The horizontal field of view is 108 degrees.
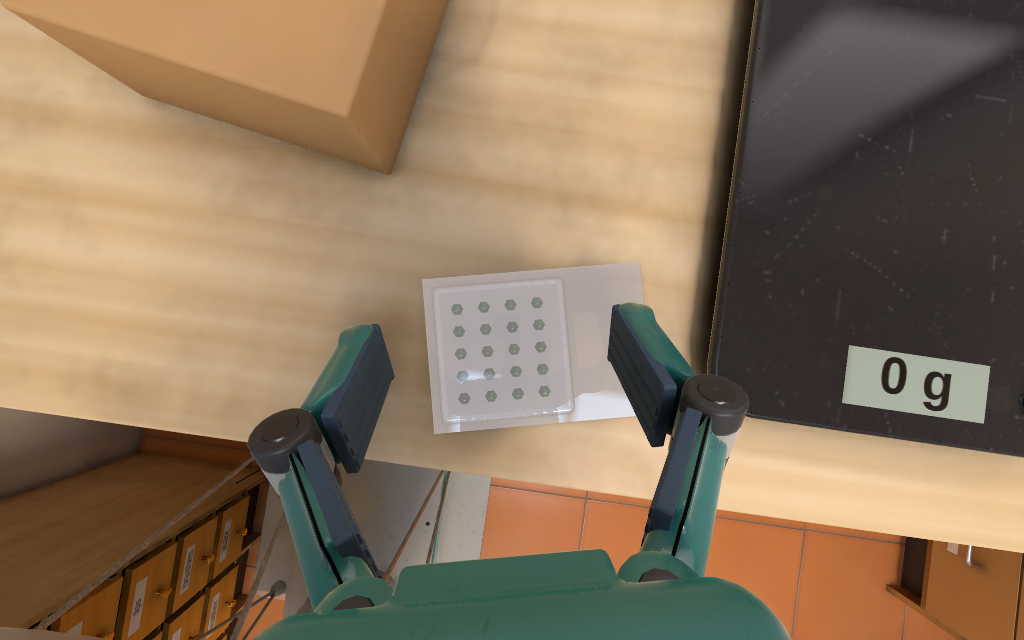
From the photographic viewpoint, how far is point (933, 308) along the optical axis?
0.517ft

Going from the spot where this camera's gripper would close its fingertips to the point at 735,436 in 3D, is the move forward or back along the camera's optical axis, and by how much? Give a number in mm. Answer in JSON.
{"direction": "back", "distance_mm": 42}

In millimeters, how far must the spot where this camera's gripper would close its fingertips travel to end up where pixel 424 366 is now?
51

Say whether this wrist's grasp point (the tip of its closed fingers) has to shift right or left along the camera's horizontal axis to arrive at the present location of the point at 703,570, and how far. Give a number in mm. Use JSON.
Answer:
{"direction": "right", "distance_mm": 40}

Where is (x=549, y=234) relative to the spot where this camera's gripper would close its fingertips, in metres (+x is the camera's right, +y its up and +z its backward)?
(0.022, 0.050, -0.038)

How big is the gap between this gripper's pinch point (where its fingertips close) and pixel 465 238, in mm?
63

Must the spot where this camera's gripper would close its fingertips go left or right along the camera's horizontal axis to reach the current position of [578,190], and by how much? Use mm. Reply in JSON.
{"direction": "right", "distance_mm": 35}

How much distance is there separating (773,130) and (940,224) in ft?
0.264

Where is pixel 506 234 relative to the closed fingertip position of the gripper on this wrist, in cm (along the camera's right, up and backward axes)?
(0.2, 5.0, -3.8)

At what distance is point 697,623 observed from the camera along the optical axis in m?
0.045

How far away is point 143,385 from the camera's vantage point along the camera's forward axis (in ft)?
0.557

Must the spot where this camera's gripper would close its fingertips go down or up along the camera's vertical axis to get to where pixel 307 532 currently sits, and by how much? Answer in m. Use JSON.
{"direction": "down", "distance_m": 0.033}

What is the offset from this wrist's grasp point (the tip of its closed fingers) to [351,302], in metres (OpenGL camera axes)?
(-0.069, 0.019, -0.036)

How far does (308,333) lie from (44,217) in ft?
0.428

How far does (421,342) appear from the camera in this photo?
17.2 cm

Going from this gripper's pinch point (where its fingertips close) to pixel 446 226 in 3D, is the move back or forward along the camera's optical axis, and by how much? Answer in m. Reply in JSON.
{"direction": "forward", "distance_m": 0.038}

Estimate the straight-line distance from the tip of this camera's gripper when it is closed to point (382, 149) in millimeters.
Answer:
97

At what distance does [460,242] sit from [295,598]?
0.978 m

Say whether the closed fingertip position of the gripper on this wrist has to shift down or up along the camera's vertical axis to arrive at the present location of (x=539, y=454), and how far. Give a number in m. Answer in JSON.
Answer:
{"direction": "down", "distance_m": 0.051}

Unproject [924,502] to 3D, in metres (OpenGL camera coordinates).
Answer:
(0.190, -0.084, -0.174)
